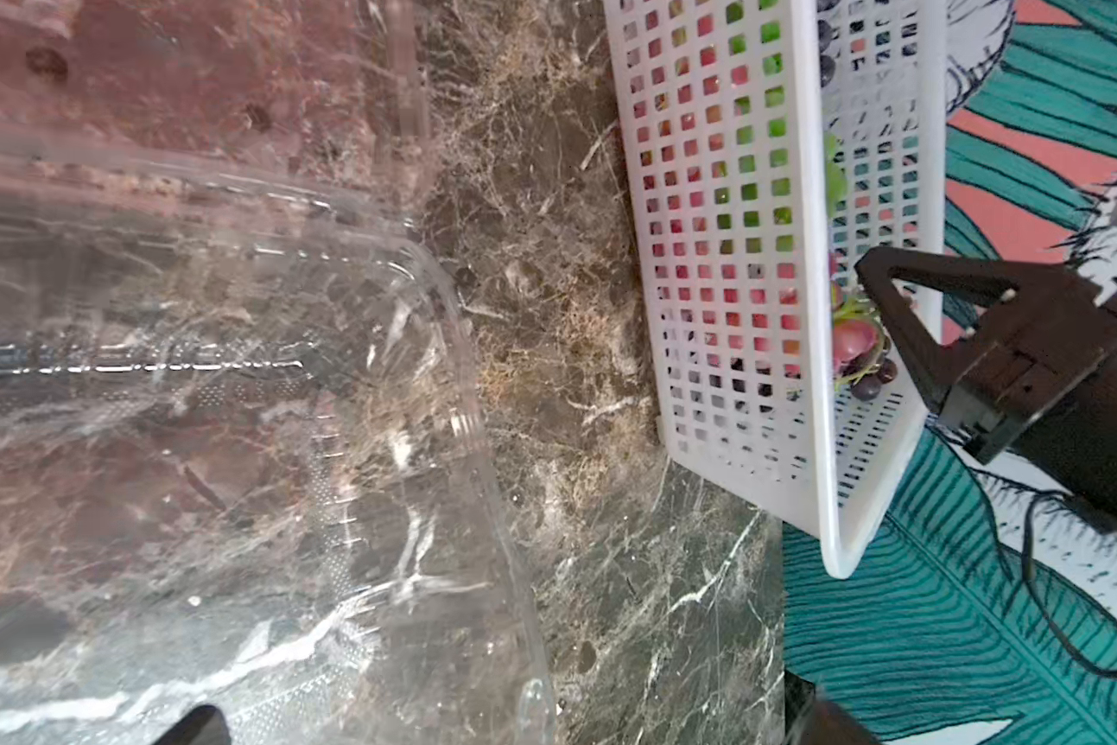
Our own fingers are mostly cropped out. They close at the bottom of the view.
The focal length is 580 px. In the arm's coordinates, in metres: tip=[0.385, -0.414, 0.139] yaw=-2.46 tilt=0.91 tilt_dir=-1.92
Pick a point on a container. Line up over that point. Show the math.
Container: at (94, 478)
Where the gripper would land: (222, 572)
Error right in the picture ≈ -0.029 m
Error up in the picture ≈ 0.030 m
Picture right, in the arm's axes = (cos(yaw), sin(yaw)) = (cos(-2.46), sin(-2.46)) = (-0.777, -0.630)
Picture up, in the arm's axes = (-sin(yaw), cos(yaw)) = (0.630, -0.777)
Move = error right * picture right + error up * picture up = -0.029 * (-0.777, -0.630) + 0.030 * (0.630, -0.777) = (0.041, -0.005) m
Target = tip + move = (0.385, -0.414) + (0.041, -0.005) = (0.426, -0.419) m
Length of the move = sqrt(0.041^2 + (-0.005)^2) = 0.041 m
Lined up before the move (within 0.02 m)? 0.041 >= 0.02, so no
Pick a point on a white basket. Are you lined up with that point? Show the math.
White basket: at (727, 114)
Where the gripper would land: (222, 572)
Error right in the picture ≈ 0.170 m
Error up in the picture ≈ 0.153 m
Picture right, in the arm's axes = (cos(yaw), sin(yaw)) = (cos(-2.46), sin(-2.46)) = (-0.777, -0.630)
Picture up, in the arm's axes = (-sin(yaw), cos(yaw)) = (0.630, -0.777)
Move = error right * picture right + error up * picture up = 0.170 * (-0.777, -0.630) + 0.153 * (0.630, -0.777) = (-0.036, -0.226) m
Target = tip + move = (0.385, -0.414) + (-0.036, -0.226) = (0.349, -0.640) m
Length of the move = sqrt((-0.036)^2 + (-0.226)^2) = 0.229 m
Lined up (within 0.02 m)? 0.229 >= 0.02, so no
